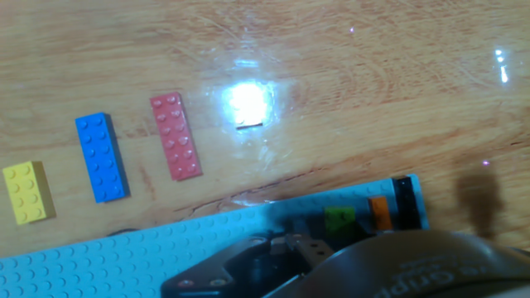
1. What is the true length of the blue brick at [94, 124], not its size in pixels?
about 47 mm
